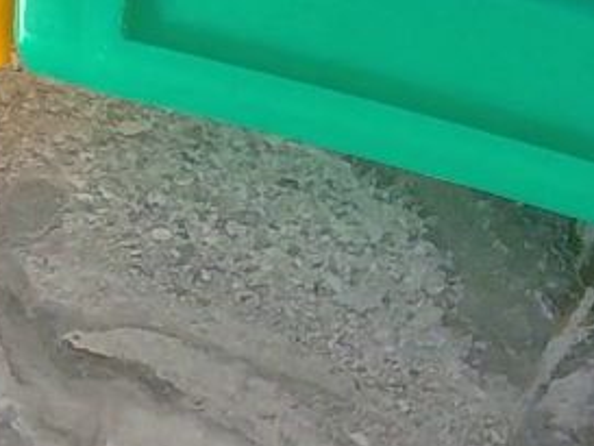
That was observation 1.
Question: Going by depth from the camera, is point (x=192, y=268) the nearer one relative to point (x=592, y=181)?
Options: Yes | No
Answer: No

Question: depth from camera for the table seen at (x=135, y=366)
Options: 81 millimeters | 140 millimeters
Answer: 140 millimeters

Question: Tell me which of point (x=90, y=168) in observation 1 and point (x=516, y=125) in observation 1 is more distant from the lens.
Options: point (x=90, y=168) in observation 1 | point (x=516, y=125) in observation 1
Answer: point (x=90, y=168) in observation 1

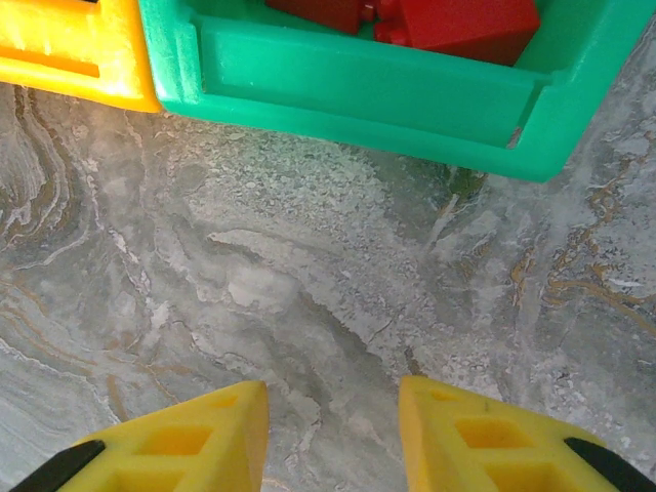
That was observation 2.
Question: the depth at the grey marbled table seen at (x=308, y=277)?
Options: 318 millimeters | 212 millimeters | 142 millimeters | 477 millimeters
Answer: 142 millimeters

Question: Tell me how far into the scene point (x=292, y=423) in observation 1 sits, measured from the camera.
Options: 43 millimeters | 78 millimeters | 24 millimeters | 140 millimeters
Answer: 140 millimeters

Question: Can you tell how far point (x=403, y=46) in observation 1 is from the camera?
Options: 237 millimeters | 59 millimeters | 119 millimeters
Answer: 119 millimeters

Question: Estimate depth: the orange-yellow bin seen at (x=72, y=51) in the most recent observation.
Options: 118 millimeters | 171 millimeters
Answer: 118 millimeters

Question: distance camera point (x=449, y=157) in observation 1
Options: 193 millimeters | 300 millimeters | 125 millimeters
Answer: 125 millimeters

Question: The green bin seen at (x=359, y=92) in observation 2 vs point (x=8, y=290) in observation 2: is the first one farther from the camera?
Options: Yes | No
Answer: No

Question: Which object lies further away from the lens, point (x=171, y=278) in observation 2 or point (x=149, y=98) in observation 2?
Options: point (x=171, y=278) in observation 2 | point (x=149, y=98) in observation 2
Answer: point (x=171, y=278) in observation 2

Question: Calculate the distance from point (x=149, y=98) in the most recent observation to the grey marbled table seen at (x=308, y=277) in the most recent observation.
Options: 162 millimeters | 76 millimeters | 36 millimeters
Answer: 76 millimeters

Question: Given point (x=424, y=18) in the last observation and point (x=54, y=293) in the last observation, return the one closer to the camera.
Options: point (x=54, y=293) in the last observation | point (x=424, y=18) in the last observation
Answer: point (x=424, y=18) in the last observation

